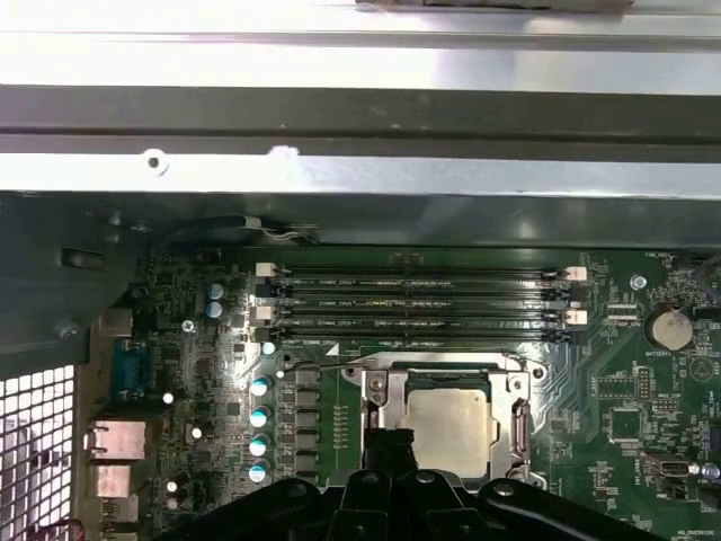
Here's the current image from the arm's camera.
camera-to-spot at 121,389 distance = 0.213 m
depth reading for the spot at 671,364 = 0.225 m
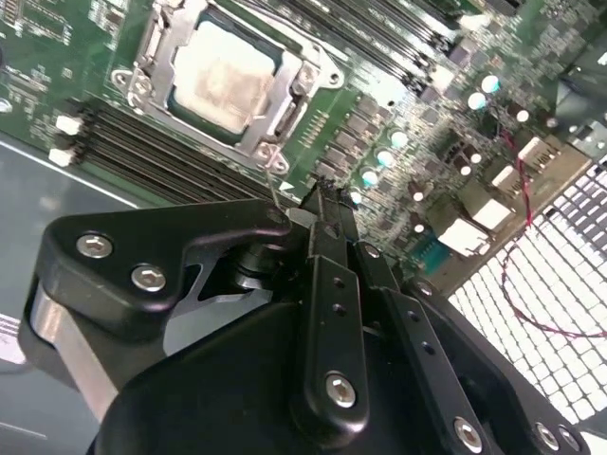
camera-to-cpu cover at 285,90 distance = 0.186 m
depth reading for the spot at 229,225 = 0.097 m
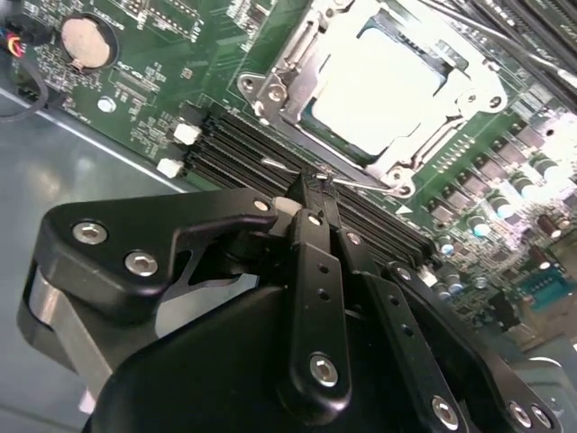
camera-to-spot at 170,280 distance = 0.072 m
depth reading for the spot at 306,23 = 0.139 m
